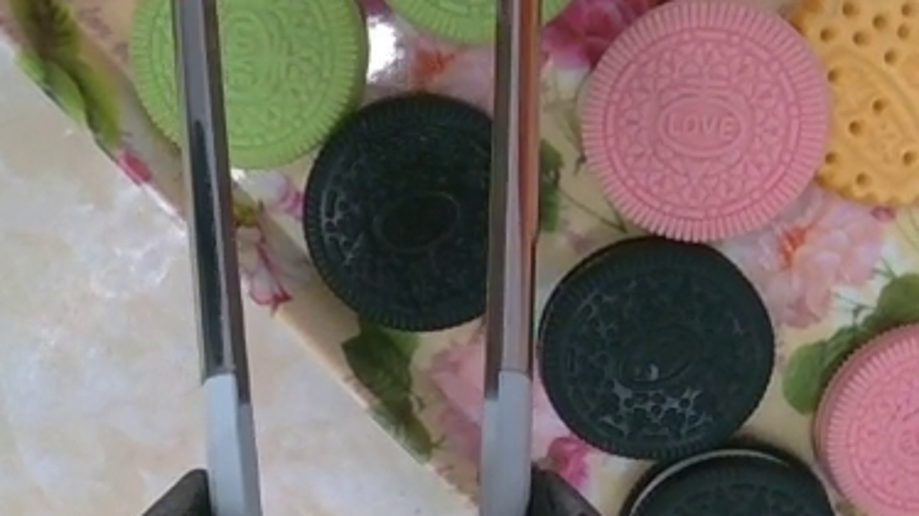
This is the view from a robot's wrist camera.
(1) Based on the image, is the pink cookie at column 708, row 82 more than 2.7 centimetres across?
A) Yes
B) No
Solution: A)
(2) which direction does the pink cookie have to move sideways to be centered in the pic?
A) left
B) right
Solution: A)
